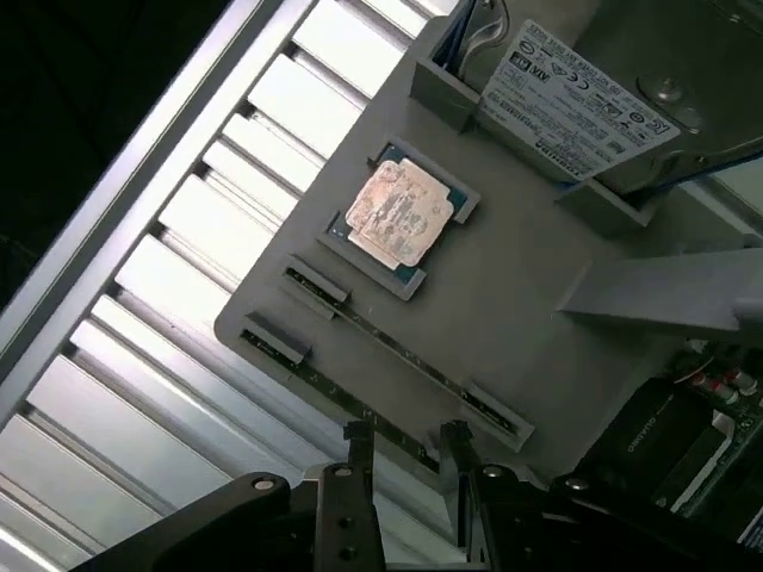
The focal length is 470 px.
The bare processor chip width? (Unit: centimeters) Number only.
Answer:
4.4
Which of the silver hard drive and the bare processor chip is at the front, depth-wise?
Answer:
silver hard drive
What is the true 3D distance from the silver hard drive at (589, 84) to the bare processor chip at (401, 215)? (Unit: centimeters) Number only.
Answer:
10.1
